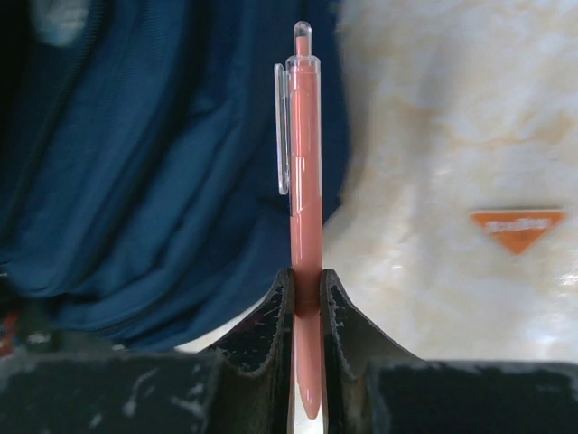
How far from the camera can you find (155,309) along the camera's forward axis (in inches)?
9.14

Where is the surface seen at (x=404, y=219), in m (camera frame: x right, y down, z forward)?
(0.074, 0.001, 0.247)

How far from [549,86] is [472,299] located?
5.08 inches

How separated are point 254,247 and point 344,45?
0.475 ft

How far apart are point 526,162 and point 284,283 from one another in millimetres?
169

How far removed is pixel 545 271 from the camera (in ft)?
0.687

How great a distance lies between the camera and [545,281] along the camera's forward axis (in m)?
0.210

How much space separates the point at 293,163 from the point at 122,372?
0.107 meters

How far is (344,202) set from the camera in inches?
10.43

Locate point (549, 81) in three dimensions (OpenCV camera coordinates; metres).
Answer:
(0.141, -0.073, 0.199)

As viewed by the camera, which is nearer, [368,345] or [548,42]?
[368,345]

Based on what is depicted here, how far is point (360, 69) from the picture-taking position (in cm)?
24.9

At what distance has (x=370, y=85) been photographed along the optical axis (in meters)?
0.247

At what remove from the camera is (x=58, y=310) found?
265 mm

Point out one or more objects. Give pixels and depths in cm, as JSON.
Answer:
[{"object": "salmon-pink pen", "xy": [304, 163], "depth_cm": 13.4}, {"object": "small orange triangle", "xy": [517, 229], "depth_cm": 20.6}]

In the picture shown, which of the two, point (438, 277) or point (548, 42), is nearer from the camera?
point (548, 42)

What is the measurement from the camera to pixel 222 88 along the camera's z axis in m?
0.168

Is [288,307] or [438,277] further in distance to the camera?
[438,277]
